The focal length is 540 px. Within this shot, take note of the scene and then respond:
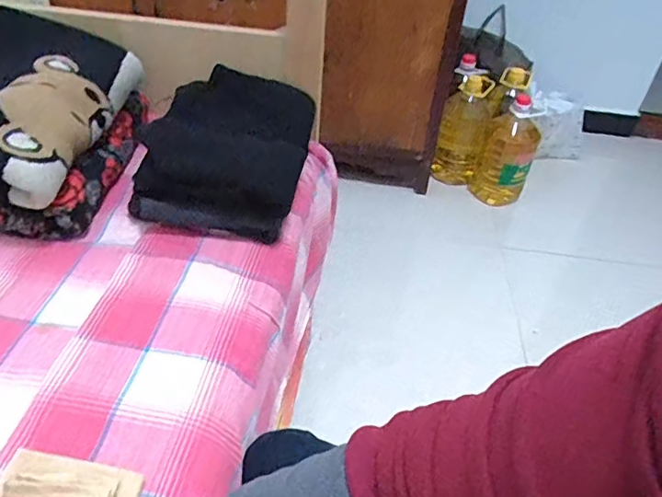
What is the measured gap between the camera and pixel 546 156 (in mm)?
1806

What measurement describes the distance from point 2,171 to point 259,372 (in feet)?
1.229

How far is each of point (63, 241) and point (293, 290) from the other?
0.321m

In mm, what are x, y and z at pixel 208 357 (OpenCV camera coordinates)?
(-134, 119, 588)

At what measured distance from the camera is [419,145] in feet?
5.551

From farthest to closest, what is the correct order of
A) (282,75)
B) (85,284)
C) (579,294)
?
(579,294)
(282,75)
(85,284)

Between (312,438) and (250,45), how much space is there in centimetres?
59.4

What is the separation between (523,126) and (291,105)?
1084mm

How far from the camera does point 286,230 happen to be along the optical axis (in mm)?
773

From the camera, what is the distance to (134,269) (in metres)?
0.670

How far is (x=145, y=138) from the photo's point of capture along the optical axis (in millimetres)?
704

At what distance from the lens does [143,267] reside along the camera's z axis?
67.7 centimetres

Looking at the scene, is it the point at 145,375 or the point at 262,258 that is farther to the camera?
the point at 262,258

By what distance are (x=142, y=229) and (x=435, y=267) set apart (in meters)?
0.992

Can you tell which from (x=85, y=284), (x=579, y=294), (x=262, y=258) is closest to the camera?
(x=85, y=284)

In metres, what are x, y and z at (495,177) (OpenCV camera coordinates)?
(0.519, -0.225, 1.701)

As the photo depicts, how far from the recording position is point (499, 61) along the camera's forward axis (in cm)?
202.6

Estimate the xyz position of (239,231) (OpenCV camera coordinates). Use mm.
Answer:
(-125, -23, 735)

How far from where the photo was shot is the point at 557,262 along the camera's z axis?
147.7cm

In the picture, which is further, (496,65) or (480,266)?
(496,65)

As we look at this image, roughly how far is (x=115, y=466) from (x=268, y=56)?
0.624m

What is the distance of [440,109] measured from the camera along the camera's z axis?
5.501 ft
